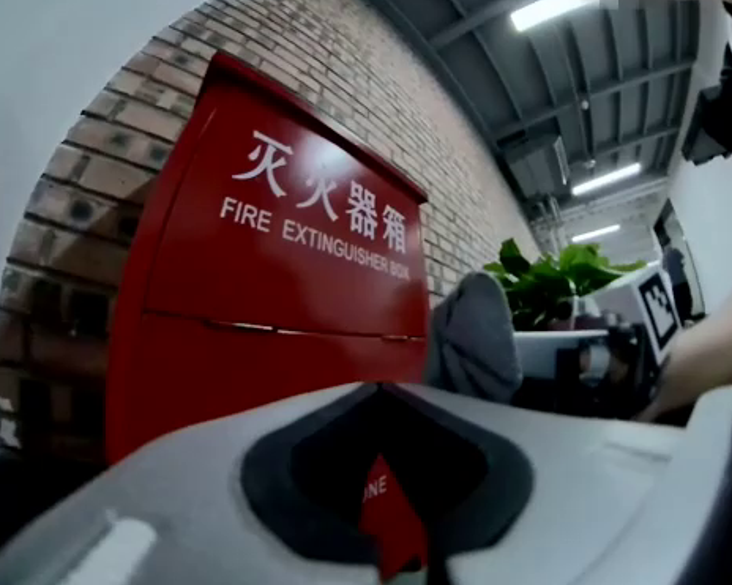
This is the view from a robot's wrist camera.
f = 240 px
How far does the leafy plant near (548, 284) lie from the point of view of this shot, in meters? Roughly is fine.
The range from the camera to the leafy plant near (548, 284) is 0.44 m.
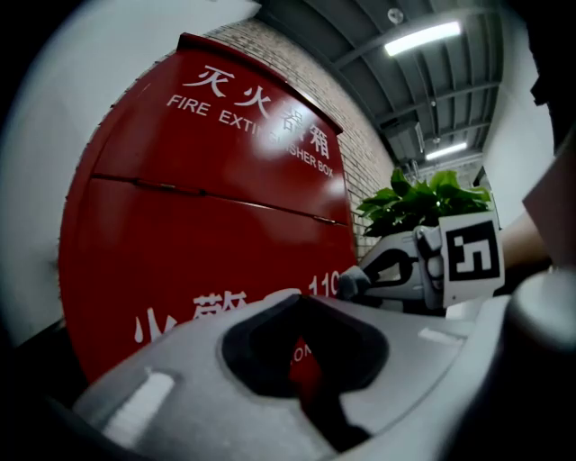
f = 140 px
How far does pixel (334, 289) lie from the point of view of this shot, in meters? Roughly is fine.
The range from the camera to pixel (334, 289) is 0.18 m.
